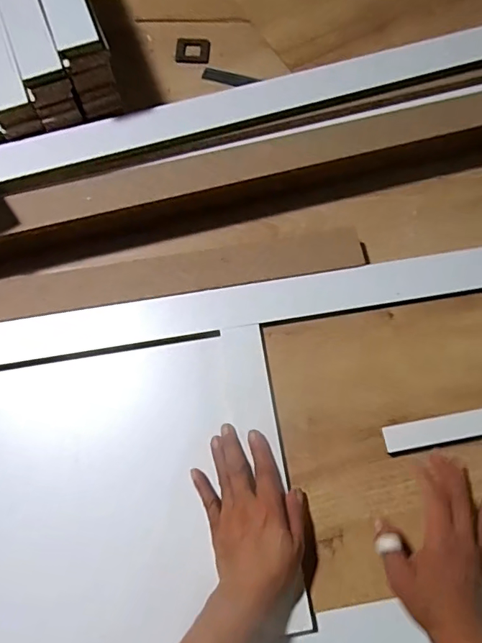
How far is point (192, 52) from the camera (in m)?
0.69
